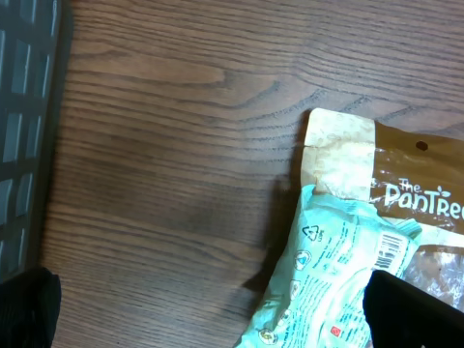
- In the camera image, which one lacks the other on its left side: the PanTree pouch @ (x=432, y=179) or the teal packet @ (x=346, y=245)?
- The teal packet.
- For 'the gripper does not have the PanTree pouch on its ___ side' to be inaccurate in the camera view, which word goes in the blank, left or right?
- Right.
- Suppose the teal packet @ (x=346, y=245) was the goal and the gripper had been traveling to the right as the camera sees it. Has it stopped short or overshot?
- Stopped short.
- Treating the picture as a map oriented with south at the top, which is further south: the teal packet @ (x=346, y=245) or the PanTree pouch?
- The PanTree pouch.
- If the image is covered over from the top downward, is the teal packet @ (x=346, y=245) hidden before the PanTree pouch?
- No.
